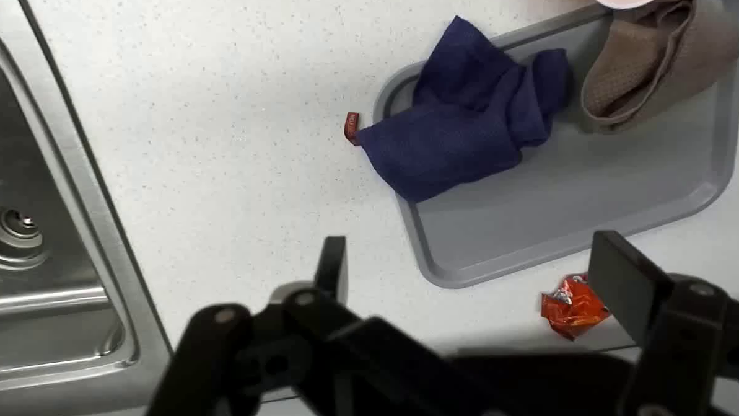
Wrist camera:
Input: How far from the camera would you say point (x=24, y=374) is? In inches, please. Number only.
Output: 24.7
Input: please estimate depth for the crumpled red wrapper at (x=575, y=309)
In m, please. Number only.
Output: 0.622
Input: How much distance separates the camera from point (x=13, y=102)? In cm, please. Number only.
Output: 45.5
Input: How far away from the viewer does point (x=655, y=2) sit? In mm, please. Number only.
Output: 416
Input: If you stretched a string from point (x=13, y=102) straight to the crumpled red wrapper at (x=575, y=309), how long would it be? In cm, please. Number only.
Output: 70.2
